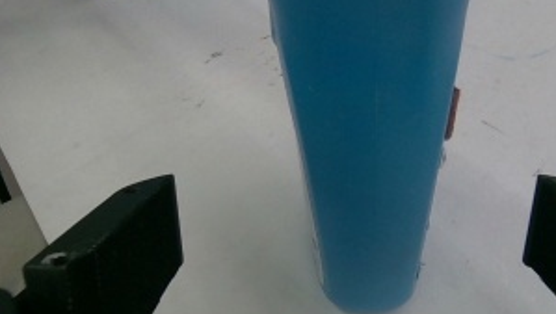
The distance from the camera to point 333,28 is three inches.
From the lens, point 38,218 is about ten inches away.
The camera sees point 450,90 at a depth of four inches.
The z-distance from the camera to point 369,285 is six inches.
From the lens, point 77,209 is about ten inches away.
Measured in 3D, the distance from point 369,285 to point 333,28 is four inches.
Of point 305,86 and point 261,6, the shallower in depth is point 305,86.
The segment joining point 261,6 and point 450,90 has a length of twelve inches.
